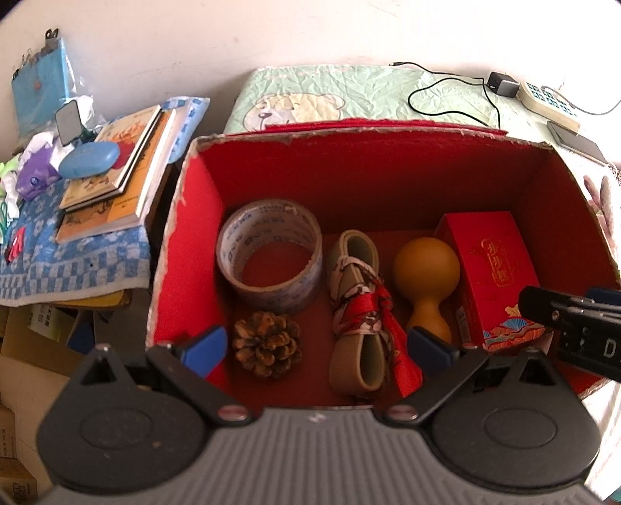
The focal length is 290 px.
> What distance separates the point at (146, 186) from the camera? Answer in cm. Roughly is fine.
Roughly 34 cm from the viewpoint.
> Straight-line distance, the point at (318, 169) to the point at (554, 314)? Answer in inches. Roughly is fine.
Around 7 in.
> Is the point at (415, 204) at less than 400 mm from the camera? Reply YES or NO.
YES
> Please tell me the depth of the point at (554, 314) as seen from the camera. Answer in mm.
It's 100 mm away.
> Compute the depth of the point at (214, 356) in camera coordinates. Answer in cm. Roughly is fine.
Estimated at 12 cm.
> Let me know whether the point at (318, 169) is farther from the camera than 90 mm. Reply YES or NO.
YES
